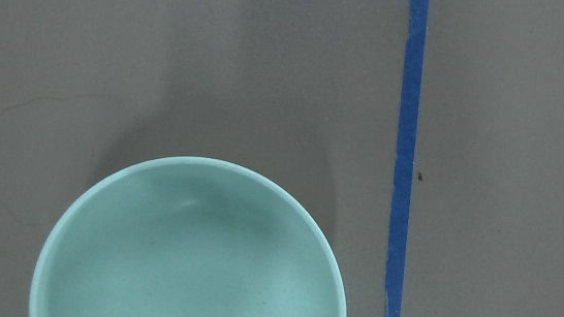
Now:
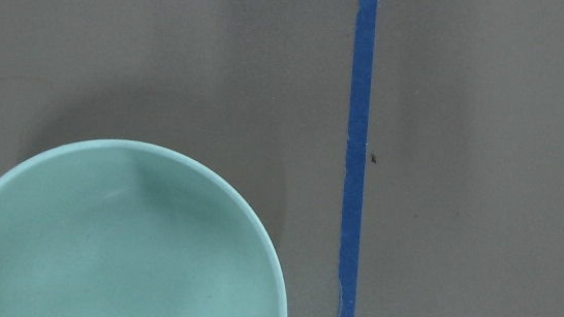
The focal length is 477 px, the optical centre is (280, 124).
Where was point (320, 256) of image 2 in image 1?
[368, 268]
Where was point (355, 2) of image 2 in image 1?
[405, 30]
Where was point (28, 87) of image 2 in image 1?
[101, 104]
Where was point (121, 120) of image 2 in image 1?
[185, 136]
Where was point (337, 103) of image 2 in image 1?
[386, 124]
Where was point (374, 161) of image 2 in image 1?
[420, 179]
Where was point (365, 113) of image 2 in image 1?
[412, 133]
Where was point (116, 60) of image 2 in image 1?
[182, 81]
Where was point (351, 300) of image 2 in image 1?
[396, 310]
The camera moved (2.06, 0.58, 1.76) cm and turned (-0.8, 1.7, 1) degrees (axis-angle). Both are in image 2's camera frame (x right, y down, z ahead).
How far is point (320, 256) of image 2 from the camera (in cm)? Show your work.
Match in image 1: (368, 268)
Lens distortion: small
Corrected for the turn = (368, 268) rotated by (0.8, -1.7, -1) degrees = (356, 259)
Shift in x = 356 - 320 = 36 px
Pixels from centre = 356 - 280 = 76 px
Depth = (focal length * move right - pixels from centre * move ahead) / shift = (477 * 2.06 - 76 * 1.76) / 36 = (982.62 - 133.76) / 36 = 848.86 / 36 = 23.6 cm
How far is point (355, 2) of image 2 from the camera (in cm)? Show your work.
Match in image 1: (405, 30)
Lens distortion: small
Corrected for the turn = (405, 30) rotated by (0.8, -1.7, -1) degrees = (389, 22)
Shift in x = 389 - 355 = 34 px
Pixels from centre = 389 - 280 = 109 px
Depth = (focal length * move right - pixels from centre * move ahead) / shift = (477 * 2.06 - 109 * 1.76) / 34 = (982.62 - 191.84) / 34 = 790.78 / 34 = 23.3 cm
